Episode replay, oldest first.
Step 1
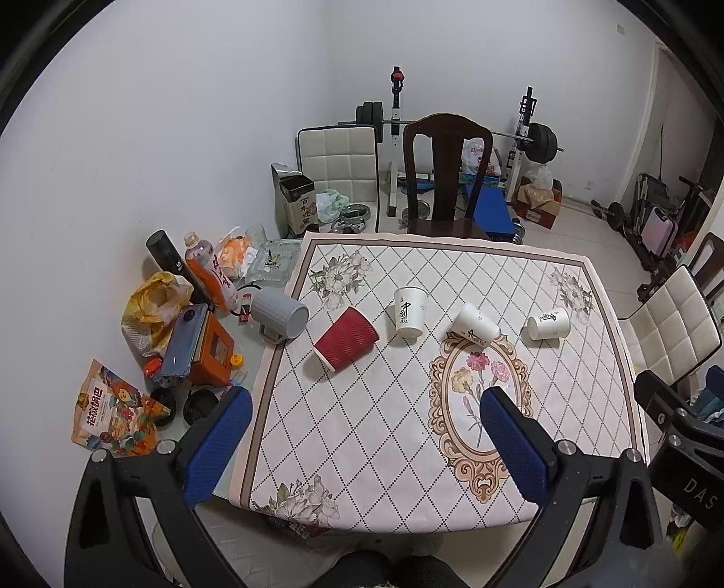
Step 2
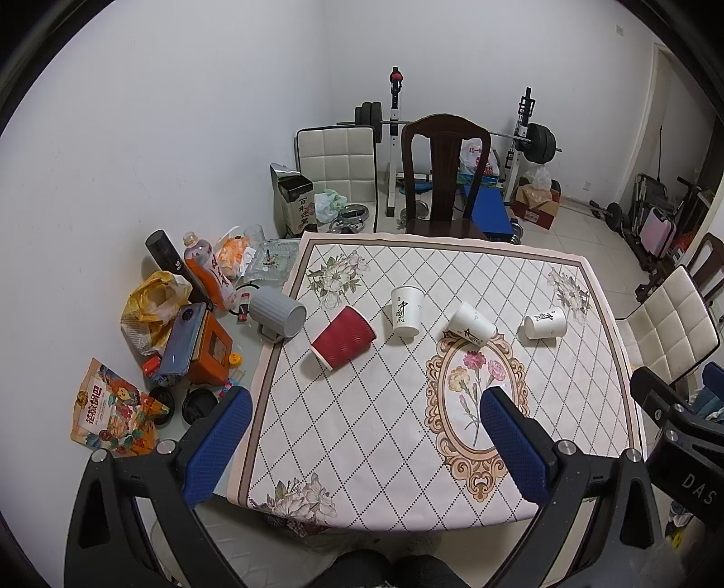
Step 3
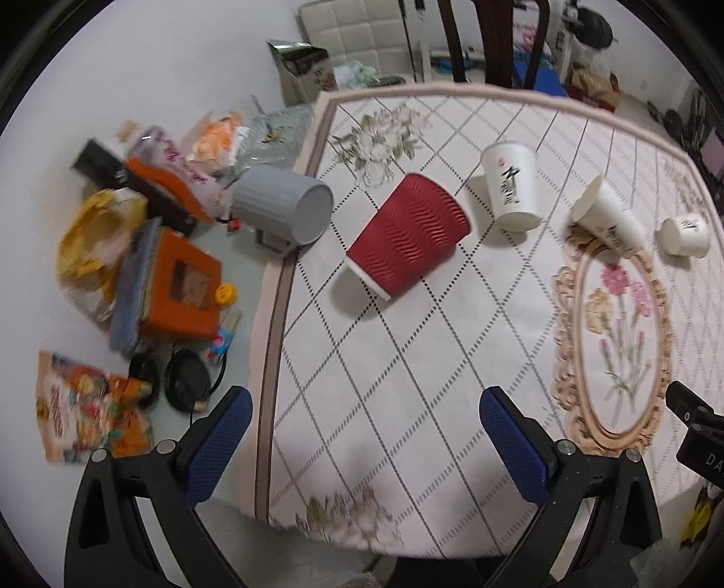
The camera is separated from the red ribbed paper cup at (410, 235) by 23.1 cm.
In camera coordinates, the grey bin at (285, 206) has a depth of 26.2 cm.
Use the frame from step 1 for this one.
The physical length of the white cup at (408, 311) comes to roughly 10.8 cm.
